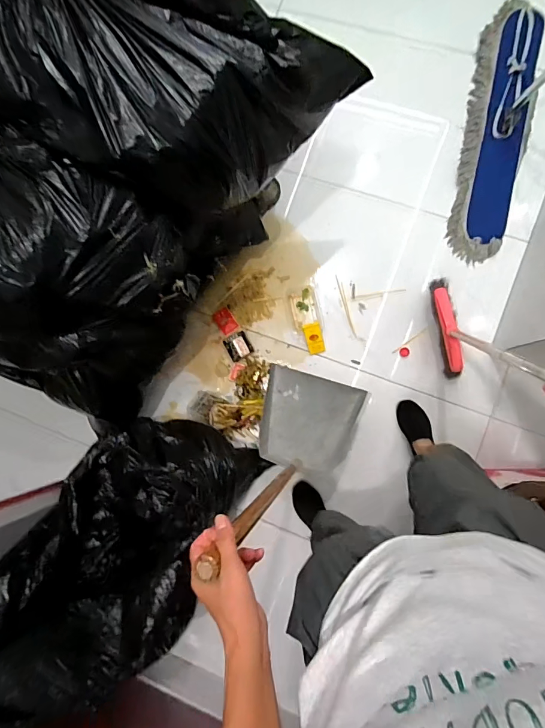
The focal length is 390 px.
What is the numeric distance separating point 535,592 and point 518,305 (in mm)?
1258

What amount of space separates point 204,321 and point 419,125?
1688 mm

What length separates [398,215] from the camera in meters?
1.436

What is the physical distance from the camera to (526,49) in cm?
138.6

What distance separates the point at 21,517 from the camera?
0.961 meters

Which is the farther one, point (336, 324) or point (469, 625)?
point (336, 324)

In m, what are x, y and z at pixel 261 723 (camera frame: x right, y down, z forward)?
(-0.010, 0.330, 0.360)

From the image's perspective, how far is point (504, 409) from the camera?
1322 mm

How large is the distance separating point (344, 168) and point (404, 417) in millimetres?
1689

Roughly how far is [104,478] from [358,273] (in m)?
1.098

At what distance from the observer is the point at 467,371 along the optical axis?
1349 mm

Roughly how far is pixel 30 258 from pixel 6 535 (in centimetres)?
65.8

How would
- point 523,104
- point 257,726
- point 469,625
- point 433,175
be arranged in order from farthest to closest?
point 433,175 → point 523,104 → point 257,726 → point 469,625

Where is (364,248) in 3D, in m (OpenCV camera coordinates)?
(0.340, -0.427, 1.453)

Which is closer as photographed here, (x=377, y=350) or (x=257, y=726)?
(x=257, y=726)

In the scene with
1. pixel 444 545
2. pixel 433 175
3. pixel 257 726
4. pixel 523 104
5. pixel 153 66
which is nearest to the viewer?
pixel 257 726

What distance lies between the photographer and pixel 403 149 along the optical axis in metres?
2.227

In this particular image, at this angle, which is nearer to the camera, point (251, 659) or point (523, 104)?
point (251, 659)

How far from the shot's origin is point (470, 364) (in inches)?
52.71

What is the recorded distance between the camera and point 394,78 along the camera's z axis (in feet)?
6.557

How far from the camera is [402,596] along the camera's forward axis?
1.180 feet

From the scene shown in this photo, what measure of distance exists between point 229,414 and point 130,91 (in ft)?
3.019

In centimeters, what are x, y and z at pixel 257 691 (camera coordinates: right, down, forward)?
(-1.4, 30.8, 37.0)
